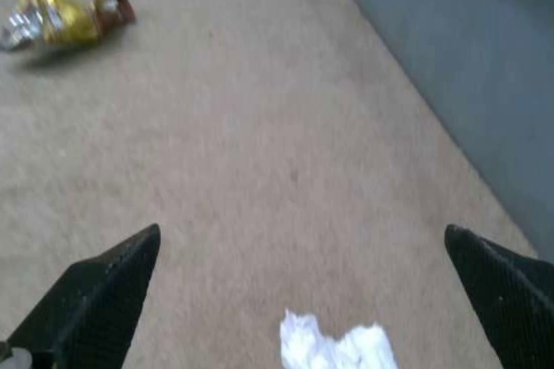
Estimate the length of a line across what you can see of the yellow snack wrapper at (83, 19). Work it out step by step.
Actual size ~ 15.6 cm
Edge pixels: (7, 19), (134, 19)
Apparent size = 134 - 7 = 127 px
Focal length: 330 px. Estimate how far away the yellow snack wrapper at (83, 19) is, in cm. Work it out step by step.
Distance from the camera = focal length * actual size / apparent size = 330 * 15.6 / 127 = 40.5 cm
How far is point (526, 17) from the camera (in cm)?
29.7
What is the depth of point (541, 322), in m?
0.079
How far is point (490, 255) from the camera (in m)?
0.097
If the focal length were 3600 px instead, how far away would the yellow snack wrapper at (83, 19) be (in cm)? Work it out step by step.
Distance from the camera = focal length * actual size / apparent size = 3600 * 15.6 / 127 = 442.2 cm
